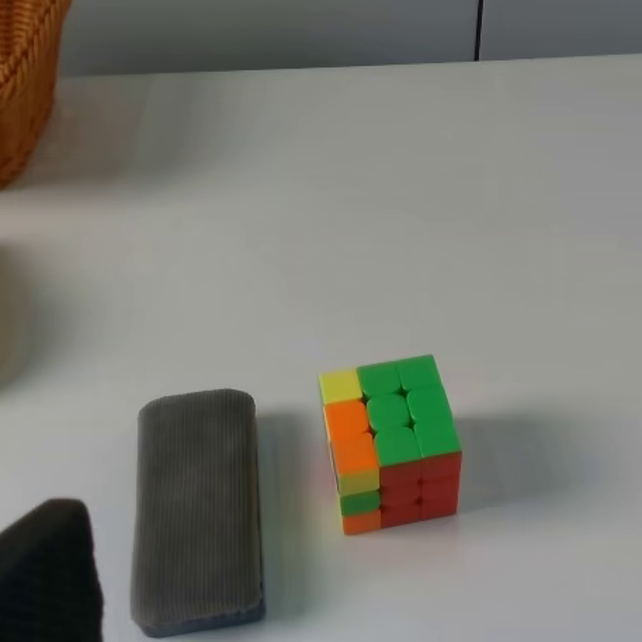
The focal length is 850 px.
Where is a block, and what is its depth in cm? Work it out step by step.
Position in the image: (200, 509)
Endpoints: (136, 515), (260, 510)
Size in pixels = √((260 - 136)² + (515 - 510)²) = 124 px
Real size ≈ 5.1 cm
Distance from the camera = focal length × real size / size in pixels = 850 × 5.1 / 124 = 35.0 cm
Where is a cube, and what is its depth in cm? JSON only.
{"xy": [391, 443], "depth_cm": 33.5}
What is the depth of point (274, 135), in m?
0.562
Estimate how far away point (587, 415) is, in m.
0.431
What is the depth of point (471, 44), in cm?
69.7
